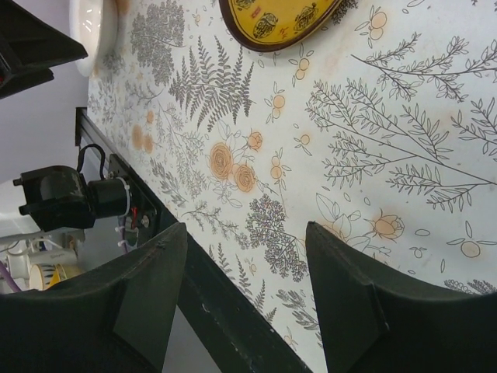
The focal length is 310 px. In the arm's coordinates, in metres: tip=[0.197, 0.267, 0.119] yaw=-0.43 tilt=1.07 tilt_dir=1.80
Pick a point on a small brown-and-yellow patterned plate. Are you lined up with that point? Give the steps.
Small brown-and-yellow patterned plate: pixel (262, 25)
Going straight down, the gripper lands at: (355, 206)
Offset right in the picture ≈ -0.084 m
Offset up in the picture ≈ 0.146 m
Picture right, in the arm's axes = (cos(yaw), sin(yaw)) = (cos(-0.43), sin(-0.43)) = (0.909, -0.417)
Picture up, in the arm's axes = (-sin(yaw), cos(yaw)) = (0.417, 0.909)
Move = offset right × picture right + offset up × picture up = -0.084 × (0.909, -0.417) + 0.146 × (0.417, 0.909) = (-0.015, 0.168) m
Target = tip + move = (0.197, 0.267) + (-0.015, 0.168) = (0.182, 0.435) m
Distance to move = √((-0.015)² + 0.168²) = 0.169 m
Lined up (within 0.02 m)? 0.169 ≥ 0.02, so no
